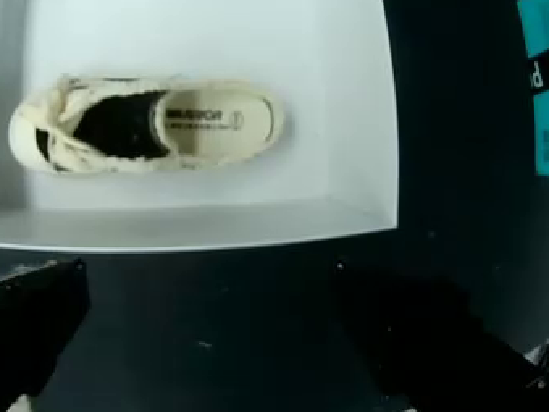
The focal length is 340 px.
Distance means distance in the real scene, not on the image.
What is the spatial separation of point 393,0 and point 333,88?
16.1cm

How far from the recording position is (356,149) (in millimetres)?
284

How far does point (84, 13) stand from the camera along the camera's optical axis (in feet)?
0.913

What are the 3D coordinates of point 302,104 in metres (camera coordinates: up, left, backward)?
(0.104, -0.031, -0.344)

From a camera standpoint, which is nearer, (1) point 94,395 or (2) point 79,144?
(2) point 79,144

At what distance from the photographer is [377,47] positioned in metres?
0.222

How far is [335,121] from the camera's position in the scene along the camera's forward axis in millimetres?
325

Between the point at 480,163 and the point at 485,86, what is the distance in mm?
106

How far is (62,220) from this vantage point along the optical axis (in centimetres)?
26.4

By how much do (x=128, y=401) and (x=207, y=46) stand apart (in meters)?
0.449

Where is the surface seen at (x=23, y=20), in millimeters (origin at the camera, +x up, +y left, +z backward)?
(201, 276, -262)

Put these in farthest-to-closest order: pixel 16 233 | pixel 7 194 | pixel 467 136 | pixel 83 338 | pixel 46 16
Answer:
1. pixel 467 136
2. pixel 83 338
3. pixel 7 194
4. pixel 46 16
5. pixel 16 233

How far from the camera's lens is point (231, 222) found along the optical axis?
273mm

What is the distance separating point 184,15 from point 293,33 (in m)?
0.116

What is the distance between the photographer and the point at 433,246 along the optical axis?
412 millimetres

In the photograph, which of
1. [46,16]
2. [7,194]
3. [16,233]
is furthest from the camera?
[7,194]

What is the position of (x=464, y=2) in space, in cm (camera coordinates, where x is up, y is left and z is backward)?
(26.4, -28.8, -36.8)

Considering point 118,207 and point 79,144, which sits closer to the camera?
point 79,144

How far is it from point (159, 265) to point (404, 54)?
36.9cm

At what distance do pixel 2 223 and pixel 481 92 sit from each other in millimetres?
581

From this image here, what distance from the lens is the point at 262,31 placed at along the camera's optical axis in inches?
12.64

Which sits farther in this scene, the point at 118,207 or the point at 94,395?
the point at 94,395

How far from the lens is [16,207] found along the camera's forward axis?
303 mm
